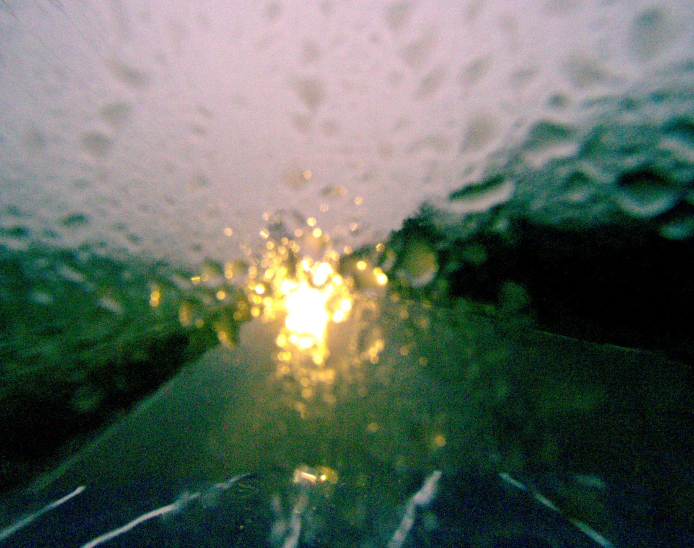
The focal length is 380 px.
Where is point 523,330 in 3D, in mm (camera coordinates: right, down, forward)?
(4772, 1558, 10954)

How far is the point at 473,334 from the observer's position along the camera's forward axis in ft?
34.0

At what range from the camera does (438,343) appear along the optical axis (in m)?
9.21

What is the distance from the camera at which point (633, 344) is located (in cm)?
849

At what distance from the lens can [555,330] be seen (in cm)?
1044

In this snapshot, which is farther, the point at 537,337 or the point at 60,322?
the point at 60,322

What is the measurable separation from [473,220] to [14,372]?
30.9 m

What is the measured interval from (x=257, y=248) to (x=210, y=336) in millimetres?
57113

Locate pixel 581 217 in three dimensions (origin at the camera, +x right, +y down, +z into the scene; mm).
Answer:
(9397, -2240, 16523)

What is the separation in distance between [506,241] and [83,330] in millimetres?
23432

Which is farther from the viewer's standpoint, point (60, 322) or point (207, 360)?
point (60, 322)

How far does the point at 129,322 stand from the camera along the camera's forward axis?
23.4 metres

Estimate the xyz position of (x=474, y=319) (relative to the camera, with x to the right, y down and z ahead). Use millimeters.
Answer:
(4265, 1559, 13474)

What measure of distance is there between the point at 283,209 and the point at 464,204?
37.4 meters

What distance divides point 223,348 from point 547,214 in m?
16.3

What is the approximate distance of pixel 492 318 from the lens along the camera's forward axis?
13.4 meters

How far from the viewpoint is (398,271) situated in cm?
4216

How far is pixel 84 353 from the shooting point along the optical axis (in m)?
14.1

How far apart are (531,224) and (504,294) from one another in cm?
421

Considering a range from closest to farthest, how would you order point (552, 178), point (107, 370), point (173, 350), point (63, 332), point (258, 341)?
point (107, 370) → point (173, 350) → point (258, 341) → point (552, 178) → point (63, 332)

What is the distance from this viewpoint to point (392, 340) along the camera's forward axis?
951 centimetres

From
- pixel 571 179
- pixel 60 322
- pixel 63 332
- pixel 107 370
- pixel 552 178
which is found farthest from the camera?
pixel 60 322

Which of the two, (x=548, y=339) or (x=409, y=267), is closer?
(x=548, y=339)
